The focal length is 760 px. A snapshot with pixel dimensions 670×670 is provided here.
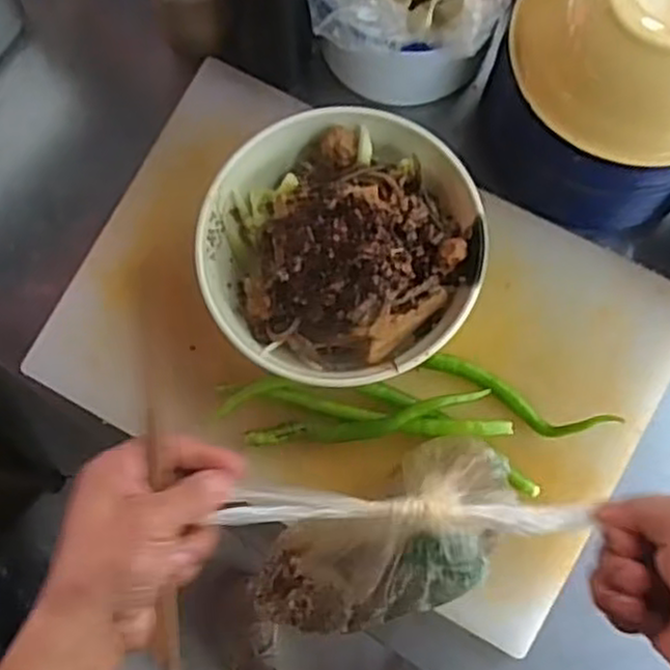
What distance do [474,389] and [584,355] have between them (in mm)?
102

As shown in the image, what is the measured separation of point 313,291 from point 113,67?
1.158 ft

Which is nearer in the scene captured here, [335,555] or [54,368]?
[335,555]

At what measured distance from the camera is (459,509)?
0.45 meters

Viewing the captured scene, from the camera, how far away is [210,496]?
1.381ft

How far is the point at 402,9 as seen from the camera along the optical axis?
61.8 cm

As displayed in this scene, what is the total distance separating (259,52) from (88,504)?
0.45 meters

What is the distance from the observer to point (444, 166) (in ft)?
1.99

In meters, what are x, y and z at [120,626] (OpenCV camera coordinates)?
(-0.111, 0.151, 0.369)

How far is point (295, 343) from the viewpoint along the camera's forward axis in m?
0.59

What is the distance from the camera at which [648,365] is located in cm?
64.9

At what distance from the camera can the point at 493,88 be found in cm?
70.9

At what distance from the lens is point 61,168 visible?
0.72 meters

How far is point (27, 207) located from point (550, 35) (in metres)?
0.46

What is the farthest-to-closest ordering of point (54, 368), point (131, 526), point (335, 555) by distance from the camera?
point (54, 368) → point (335, 555) → point (131, 526)

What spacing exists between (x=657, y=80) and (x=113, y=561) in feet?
1.61

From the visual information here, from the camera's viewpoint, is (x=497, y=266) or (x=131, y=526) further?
(x=497, y=266)

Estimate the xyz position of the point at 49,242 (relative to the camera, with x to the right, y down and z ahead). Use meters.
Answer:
(-0.269, -0.086, 0.701)

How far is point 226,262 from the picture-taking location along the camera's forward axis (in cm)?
60.6

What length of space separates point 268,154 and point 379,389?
0.21 metres

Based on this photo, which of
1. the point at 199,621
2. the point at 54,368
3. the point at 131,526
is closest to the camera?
the point at 131,526

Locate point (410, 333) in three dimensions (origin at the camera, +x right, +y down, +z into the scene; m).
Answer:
(0.053, 0.001, 0.573)
